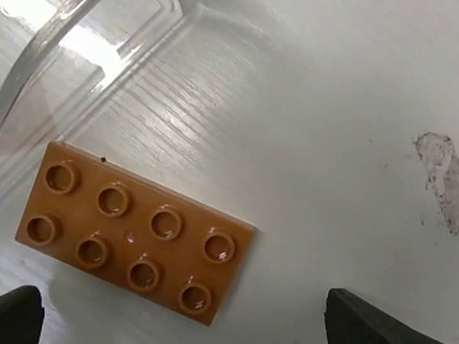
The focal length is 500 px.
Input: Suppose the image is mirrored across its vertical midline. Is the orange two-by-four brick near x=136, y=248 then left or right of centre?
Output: Right.
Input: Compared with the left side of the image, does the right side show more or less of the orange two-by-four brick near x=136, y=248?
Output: Less.
